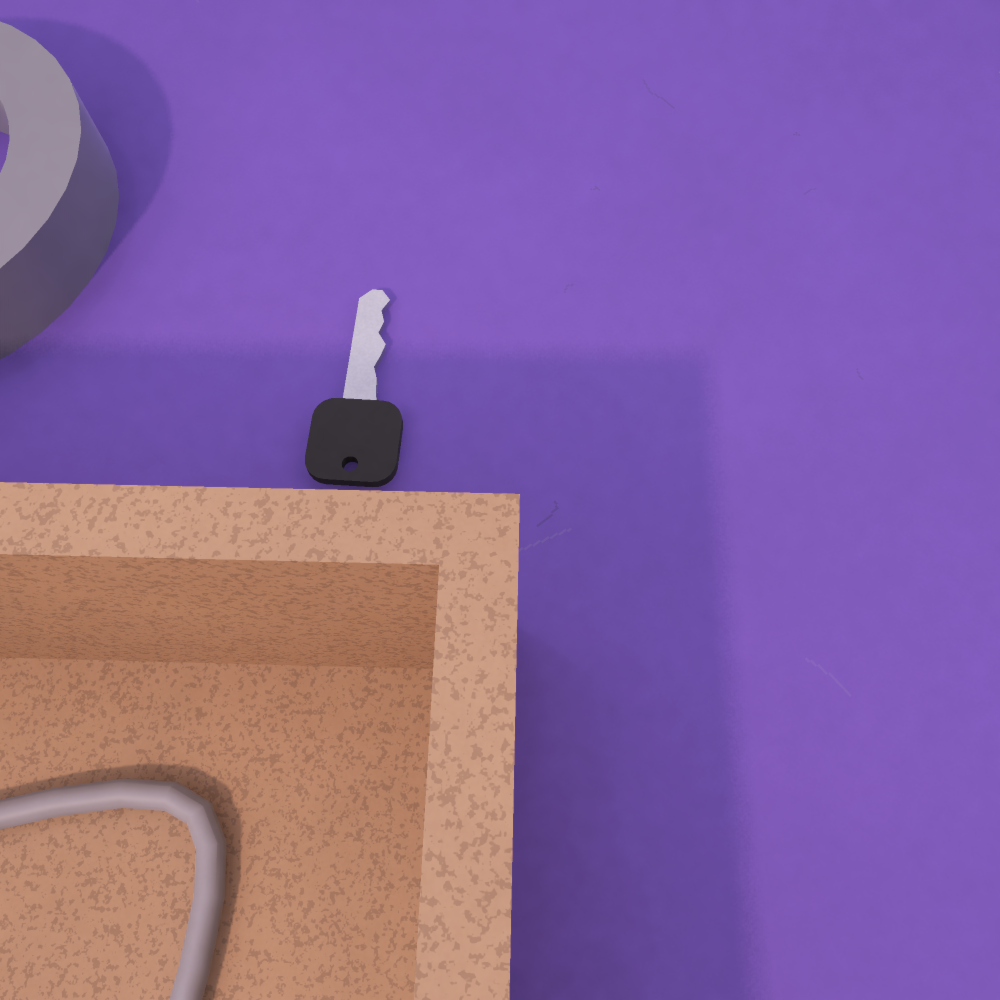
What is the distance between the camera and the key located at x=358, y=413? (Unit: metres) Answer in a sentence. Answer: From the viewpoint of this photo, the key located at x=358, y=413 is 0.216 m away.
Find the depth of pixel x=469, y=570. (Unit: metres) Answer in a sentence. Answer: From the viewpoint of this photo, pixel x=469, y=570 is 0.124 m away.
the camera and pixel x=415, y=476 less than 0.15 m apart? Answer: no
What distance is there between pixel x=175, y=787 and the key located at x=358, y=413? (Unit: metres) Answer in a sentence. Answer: From pixel x=175, y=787 to the key located at x=358, y=413 it is 0.095 m.
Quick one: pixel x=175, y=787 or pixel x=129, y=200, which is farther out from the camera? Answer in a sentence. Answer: Of pixel x=129, y=200 and pixel x=175, y=787, the one farther from the camera is pixel x=129, y=200.
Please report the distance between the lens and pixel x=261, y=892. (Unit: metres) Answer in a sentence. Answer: The camera sees pixel x=261, y=892 at a depth of 0.173 m.
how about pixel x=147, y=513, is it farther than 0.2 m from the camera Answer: no
